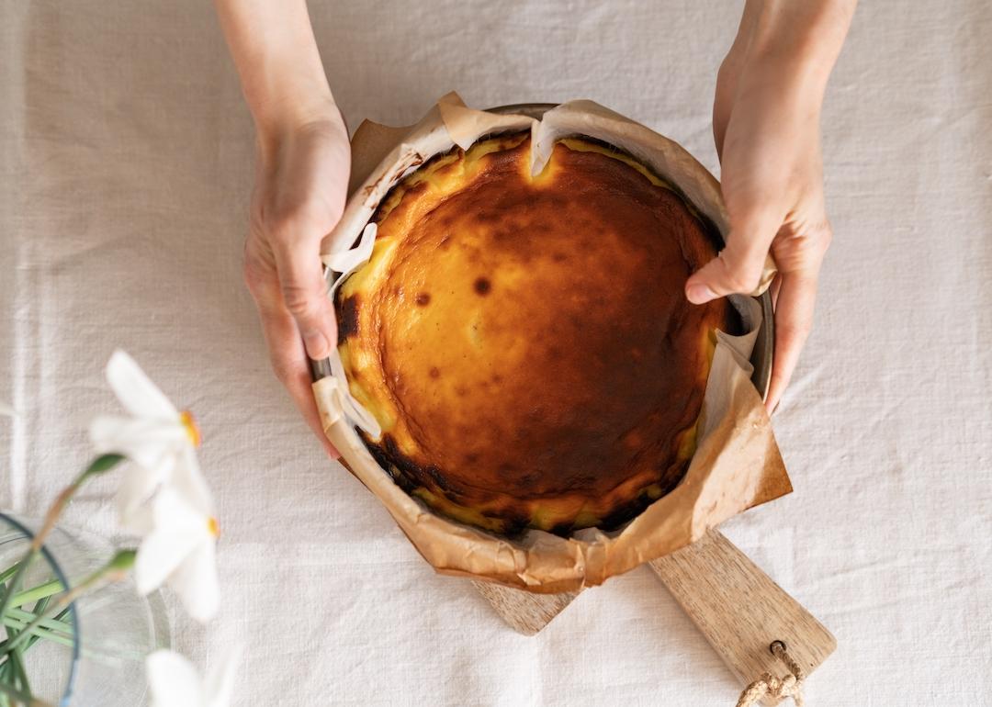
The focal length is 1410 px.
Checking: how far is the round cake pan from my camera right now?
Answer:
64.4 cm
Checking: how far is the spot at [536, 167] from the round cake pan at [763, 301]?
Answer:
12.8 cm
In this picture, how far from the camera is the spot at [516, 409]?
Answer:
71.7 cm
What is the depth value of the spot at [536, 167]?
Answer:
68.2 cm
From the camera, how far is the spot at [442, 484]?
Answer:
68.3 cm
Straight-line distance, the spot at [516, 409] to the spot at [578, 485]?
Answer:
5.1 cm
